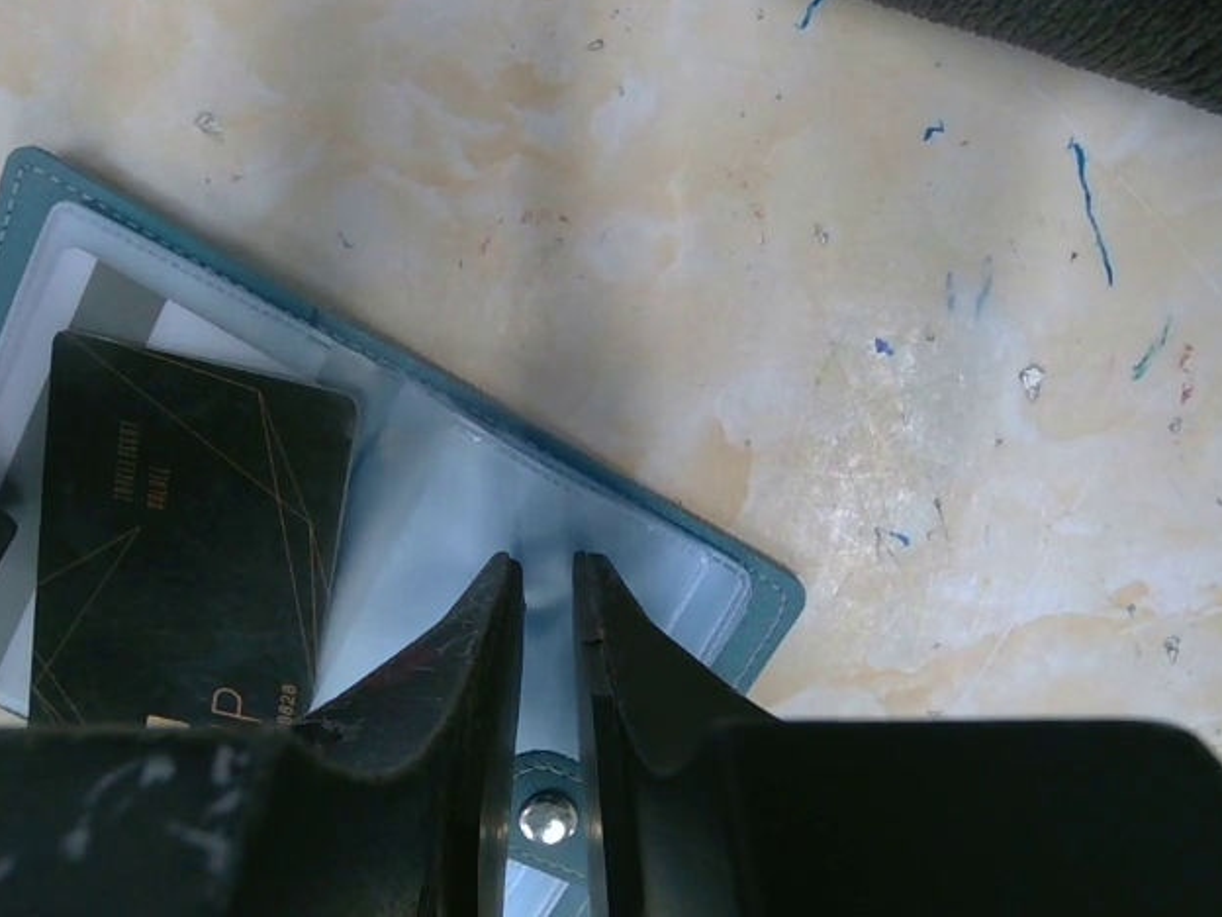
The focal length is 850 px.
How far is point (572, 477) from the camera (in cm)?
15.2
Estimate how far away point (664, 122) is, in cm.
14.0
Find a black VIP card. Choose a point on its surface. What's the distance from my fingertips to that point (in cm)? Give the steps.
Where the fingertips would meet: at (550, 569), depth ≈ 14.9 cm
Black VIP card: at (200, 451), depth ≈ 14.5 cm
Ahead = object depth − fingertip depth = 14.5 − 14.9 = -0.4 cm
Right of the fingertips ≈ -6.0 cm
Down from the fingertips ≈ -2.1 cm
Distance = √(ahead² + right² + down²) = √((-0.4)² + (-6.0)² + (-2.1)²) = 6.4 cm
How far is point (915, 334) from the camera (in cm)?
14.4
